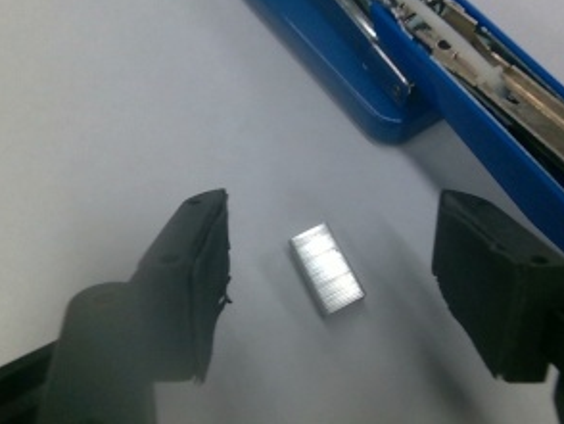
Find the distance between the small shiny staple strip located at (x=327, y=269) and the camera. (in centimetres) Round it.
12 centimetres

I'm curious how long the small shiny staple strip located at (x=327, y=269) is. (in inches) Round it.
1 inch

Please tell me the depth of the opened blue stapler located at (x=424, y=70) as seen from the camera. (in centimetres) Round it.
12 centimetres

